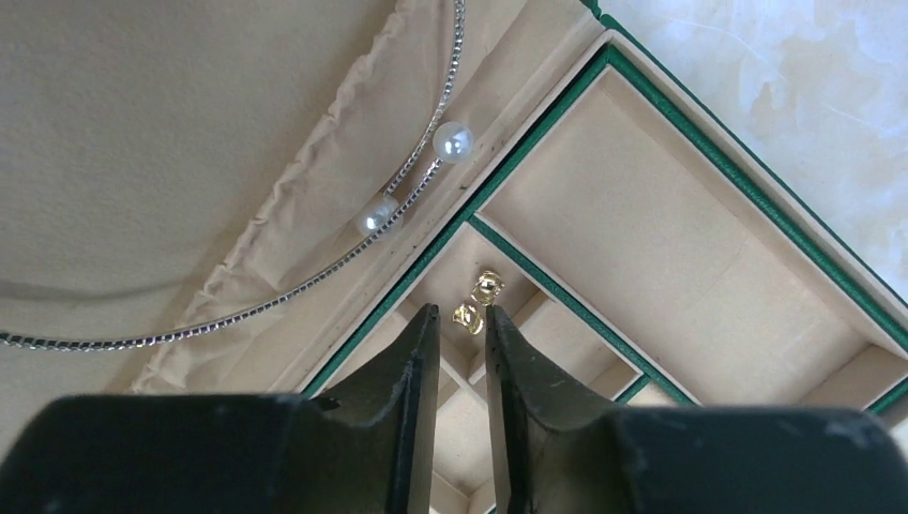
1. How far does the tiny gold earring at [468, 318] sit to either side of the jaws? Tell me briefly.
Maybe 0.1in to the right.
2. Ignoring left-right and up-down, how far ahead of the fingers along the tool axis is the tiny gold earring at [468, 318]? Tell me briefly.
Around 0.6in to go.
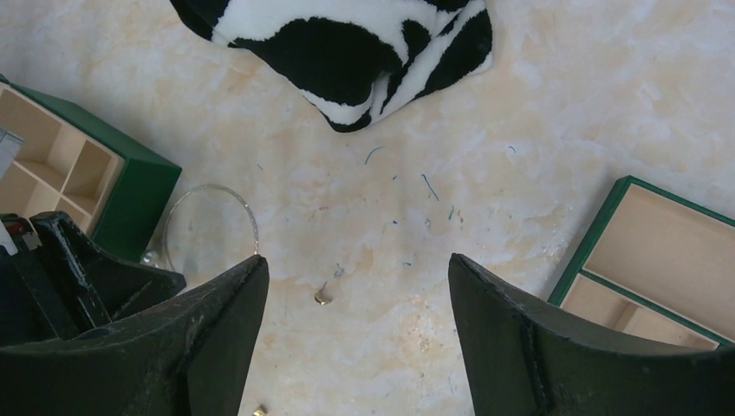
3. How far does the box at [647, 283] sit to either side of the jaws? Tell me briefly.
Maybe 7.5in to the right.
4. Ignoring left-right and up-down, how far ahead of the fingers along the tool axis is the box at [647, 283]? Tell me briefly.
Around 1.6in to go.
